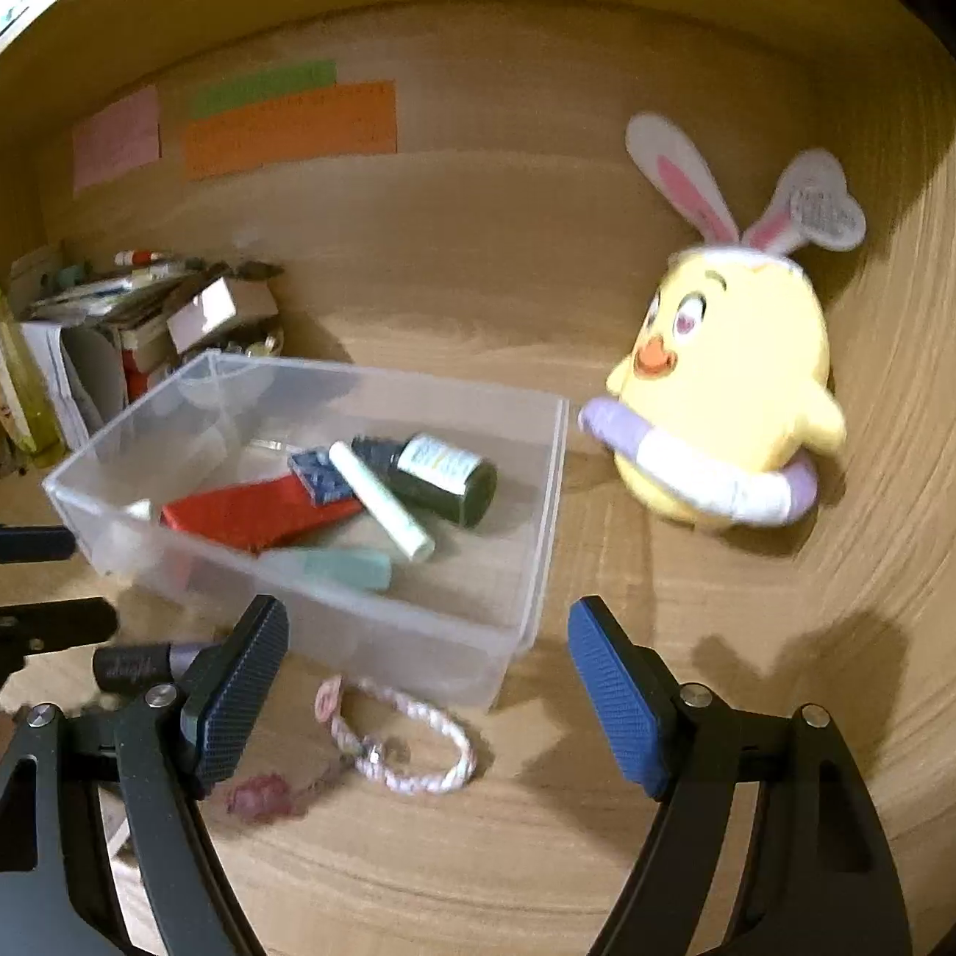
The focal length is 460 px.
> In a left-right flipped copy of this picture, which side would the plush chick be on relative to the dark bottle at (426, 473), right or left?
left
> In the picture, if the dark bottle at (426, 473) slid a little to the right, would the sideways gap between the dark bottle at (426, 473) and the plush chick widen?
no
